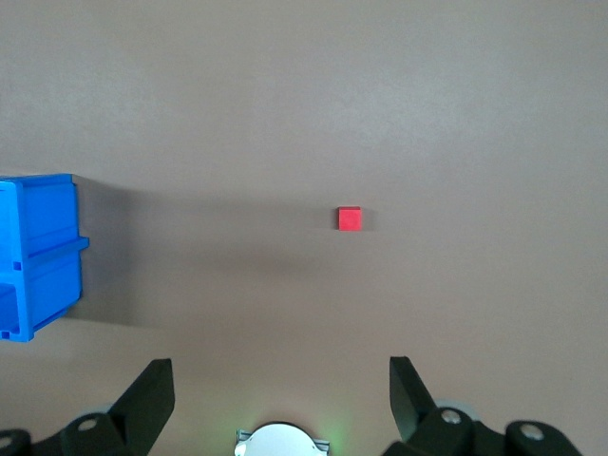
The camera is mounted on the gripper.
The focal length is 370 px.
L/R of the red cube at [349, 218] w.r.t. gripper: right
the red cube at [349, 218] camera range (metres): 0.597
